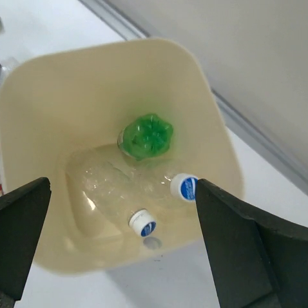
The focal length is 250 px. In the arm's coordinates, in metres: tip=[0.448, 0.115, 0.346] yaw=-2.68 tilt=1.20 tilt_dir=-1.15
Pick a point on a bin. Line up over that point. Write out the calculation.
Bin: pixel (81, 70)
Where the gripper would land: (111, 219)
Error right in the picture ≈ -0.041 m
Error up in the picture ≈ 0.140 m
Picture right, in the arm's axes = (cos(yaw), sin(yaw)) = (cos(-2.68), sin(-2.68)) = (-0.895, -0.445)
Picture up, in the arm's axes = (-sin(yaw), cos(yaw)) = (0.445, -0.895)
Move = error right * picture right + error up * picture up = -0.041 * (-0.895, -0.445) + 0.140 * (0.445, -0.895) = (0.099, -0.107) m
New position = tip + move = (0.448, 0.115) + (0.099, -0.107) = (0.547, 0.008) m
Length of the move = sqrt(0.099^2 + (-0.107)^2) = 0.146 m
Lined up to begin with (within 0.02 m)? 0.146 >= 0.02, so no
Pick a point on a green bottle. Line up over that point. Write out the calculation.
Green bottle: pixel (145, 134)
Where the gripper would land: (111, 219)
Error right in the picture ≈ 0.041 m
Error up in the picture ≈ 0.107 m
Picture right, in the arm's axes = (cos(yaw), sin(yaw)) = (cos(-2.68), sin(-2.68)) = (-0.895, -0.445)
Picture up, in the arm's axes = (-sin(yaw), cos(yaw)) = (0.445, -0.895)
Move = error right * picture right + error up * picture up = 0.041 * (-0.895, -0.445) + 0.107 * (0.445, -0.895) = (0.011, -0.114) m
New position = tip + move = (0.448, 0.115) + (0.011, -0.114) = (0.459, 0.001) m
Length of the move = sqrt(0.011^2 + (-0.114)^2) = 0.115 m
Lined up to begin with (within 0.02 m)? 0.115 >= 0.02, so no
